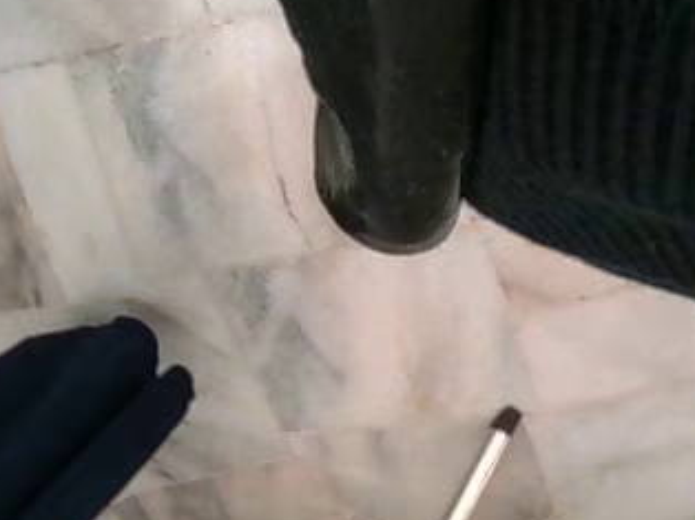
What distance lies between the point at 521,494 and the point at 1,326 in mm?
714

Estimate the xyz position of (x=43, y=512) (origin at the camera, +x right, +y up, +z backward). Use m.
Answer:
(-0.274, -0.230, -0.827)

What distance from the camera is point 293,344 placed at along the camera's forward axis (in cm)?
107.6

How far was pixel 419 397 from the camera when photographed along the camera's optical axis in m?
1.067

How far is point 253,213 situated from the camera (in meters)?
0.991

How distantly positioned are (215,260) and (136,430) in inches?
8.89

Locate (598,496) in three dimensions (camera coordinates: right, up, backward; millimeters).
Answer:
(315, -297, -1072)

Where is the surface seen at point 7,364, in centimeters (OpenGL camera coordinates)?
(-33.7, -10.5, -92.0)

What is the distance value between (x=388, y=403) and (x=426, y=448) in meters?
0.082

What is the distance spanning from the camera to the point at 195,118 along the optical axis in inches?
37.22

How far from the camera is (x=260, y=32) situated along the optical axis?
875 mm

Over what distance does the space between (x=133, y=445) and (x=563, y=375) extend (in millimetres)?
468

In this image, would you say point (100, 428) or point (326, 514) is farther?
point (326, 514)

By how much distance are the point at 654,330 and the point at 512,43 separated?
2.991 ft

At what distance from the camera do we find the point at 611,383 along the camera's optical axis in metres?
0.972

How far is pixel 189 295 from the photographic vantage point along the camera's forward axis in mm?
1083

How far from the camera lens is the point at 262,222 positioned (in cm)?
99.3

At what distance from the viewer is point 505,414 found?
1031 millimetres

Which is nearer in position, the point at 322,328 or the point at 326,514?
the point at 322,328

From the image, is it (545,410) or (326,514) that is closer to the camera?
(545,410)

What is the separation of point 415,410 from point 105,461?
1.240 feet
